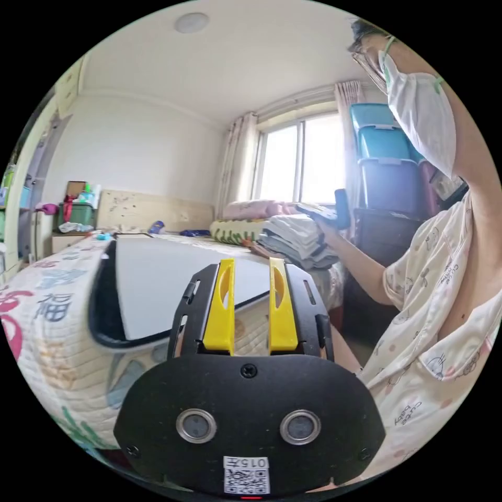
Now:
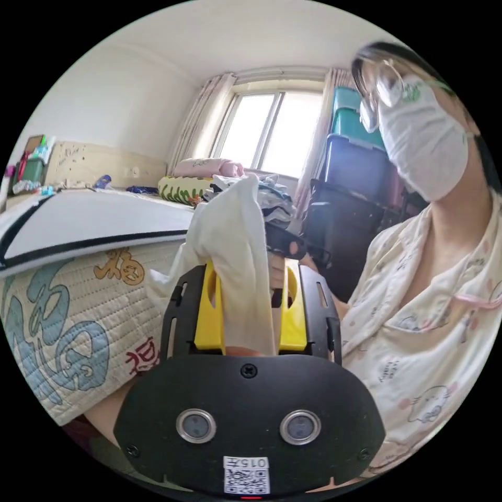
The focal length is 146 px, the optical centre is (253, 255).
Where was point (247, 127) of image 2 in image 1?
[280, 163]
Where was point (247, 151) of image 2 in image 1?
[286, 187]
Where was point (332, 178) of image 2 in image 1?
[372, 203]
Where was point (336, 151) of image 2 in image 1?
[370, 175]
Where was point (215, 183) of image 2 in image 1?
[267, 227]
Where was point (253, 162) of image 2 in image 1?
[294, 196]
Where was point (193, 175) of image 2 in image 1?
[241, 218]
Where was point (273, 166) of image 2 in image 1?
[312, 197]
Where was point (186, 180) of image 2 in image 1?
[237, 223]
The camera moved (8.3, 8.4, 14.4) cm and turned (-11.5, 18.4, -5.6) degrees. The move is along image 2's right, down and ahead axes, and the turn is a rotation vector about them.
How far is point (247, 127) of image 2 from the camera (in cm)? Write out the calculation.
In image 1: (280, 163)
Lens distortion: too large to triangulate
Depth ≈ 255.5 cm
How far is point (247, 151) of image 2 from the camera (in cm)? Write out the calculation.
In image 1: (286, 187)
Lens distortion: too large to triangulate
Depth ≈ 265.9 cm
